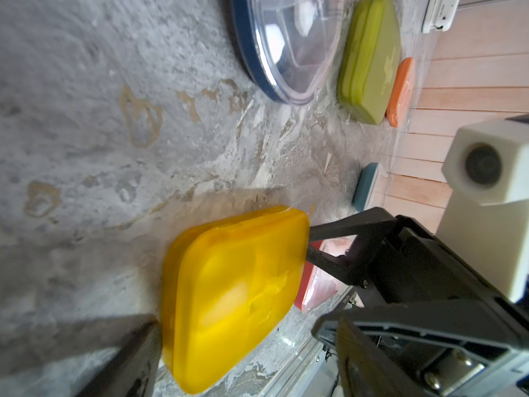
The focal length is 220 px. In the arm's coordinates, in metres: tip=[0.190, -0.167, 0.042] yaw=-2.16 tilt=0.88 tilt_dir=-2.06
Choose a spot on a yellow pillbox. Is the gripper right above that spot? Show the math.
Yellow pillbox: at (235, 291)
Spot straight below the gripper: (231, 316)
Offset right in the picture: about 0.003 m
Offset up in the picture: about 0.012 m
Picture right, in the arm's axes = (cos(yaw), sin(yaw)) = (cos(-2.16), sin(-2.16)) = (-0.556, -0.831)
Picture up, in the arm's axes = (-sin(yaw), cos(yaw)) = (0.831, -0.556)
Move = offset right * picture right + offset up * picture up = 0.003 * (-0.556, -0.831) + 0.012 * (0.831, -0.556) = (0.008, -0.009) m
New position = tip + move = (0.190, -0.167) + (0.008, -0.009) = (0.198, -0.176) m
Length of the move = sqrt(0.008^2 + (-0.009)^2) = 0.012 m
Lined up (within 0.02 m)? 0.012 < 0.02, so yes
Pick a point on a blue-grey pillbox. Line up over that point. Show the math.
Blue-grey pillbox: at (367, 185)
Spot straight below the gripper: (231, 316)
Offset right in the picture: about 0.263 m
Offset up in the picture: about -0.010 m, ignoring height (the point only appears above the landing spot because of the viewpoint)
Picture right, in the arm's axes = (cos(yaw), sin(yaw)) = (cos(-2.16), sin(-2.16)) = (-0.556, -0.831)
Picture up, in the arm's axes = (-sin(yaw), cos(yaw)) = (0.831, -0.556)
Move = offset right * picture right + offset up * picture up = 0.263 * (-0.556, -0.831) + (-0.010) * (0.831, -0.556) = (-0.155, -0.213) m
New position = tip + move = (0.190, -0.167) + (-0.155, -0.213) = (0.035, -0.380) m
Length of the move = sqrt((-0.155)^2 + (-0.213)^2) = 0.263 m
Already lined up (within 0.02 m)? 0.263 >= 0.02, so no
